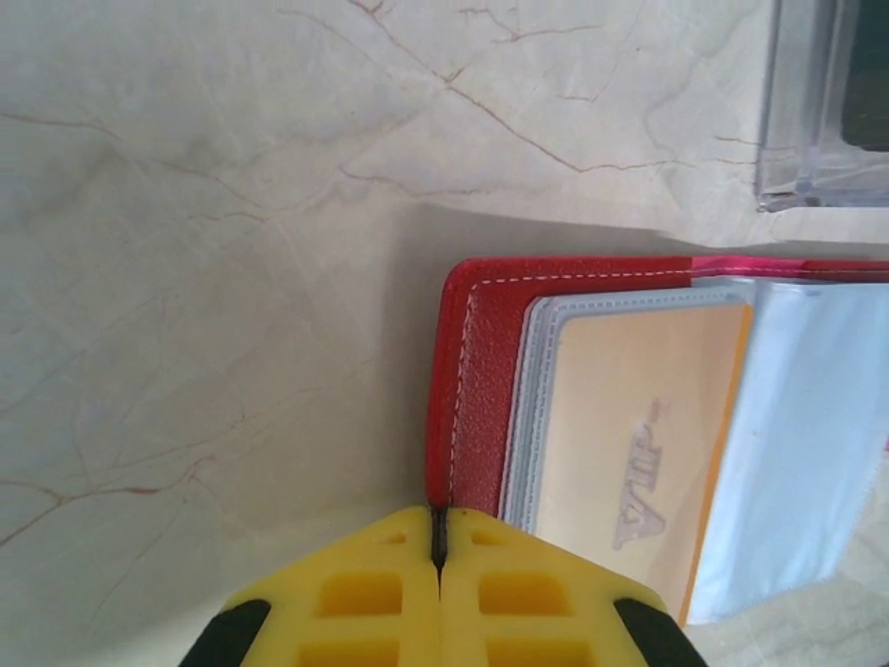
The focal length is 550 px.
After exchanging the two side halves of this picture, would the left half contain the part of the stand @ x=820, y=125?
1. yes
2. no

1

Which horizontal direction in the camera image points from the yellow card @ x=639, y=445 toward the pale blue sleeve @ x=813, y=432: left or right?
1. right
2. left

1

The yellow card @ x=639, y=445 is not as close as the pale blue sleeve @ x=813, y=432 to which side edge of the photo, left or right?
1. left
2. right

2

